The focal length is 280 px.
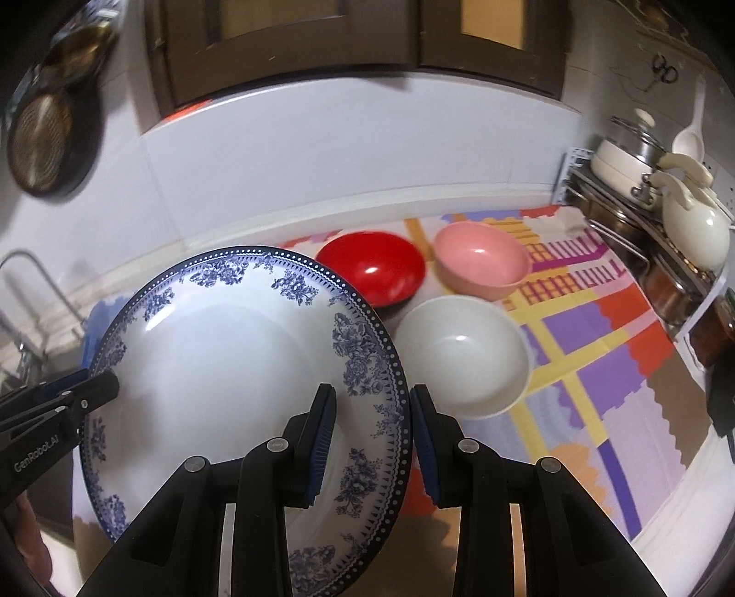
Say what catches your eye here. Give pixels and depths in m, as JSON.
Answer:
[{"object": "patterned mat", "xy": [597, 349], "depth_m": 0.293}]

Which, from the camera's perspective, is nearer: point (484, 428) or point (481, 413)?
point (481, 413)

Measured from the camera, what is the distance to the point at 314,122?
31.0 centimetres

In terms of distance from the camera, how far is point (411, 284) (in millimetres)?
305

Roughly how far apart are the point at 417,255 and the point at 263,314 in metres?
0.214

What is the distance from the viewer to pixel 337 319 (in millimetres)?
138

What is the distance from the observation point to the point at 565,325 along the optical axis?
0.321m

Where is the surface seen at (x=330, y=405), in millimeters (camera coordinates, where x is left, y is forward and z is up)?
(16, 103, -34)

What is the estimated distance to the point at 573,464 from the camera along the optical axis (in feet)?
0.685

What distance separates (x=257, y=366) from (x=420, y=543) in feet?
0.662

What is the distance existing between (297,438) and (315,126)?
381 millimetres

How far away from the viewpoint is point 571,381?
269mm

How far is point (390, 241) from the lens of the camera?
0.338 meters

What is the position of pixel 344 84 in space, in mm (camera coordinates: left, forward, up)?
(35, 277, 301)

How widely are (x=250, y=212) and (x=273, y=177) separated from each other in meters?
0.067

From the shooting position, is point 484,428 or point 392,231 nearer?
point 484,428

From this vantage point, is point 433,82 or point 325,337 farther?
point 433,82

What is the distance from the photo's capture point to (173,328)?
0.462 feet
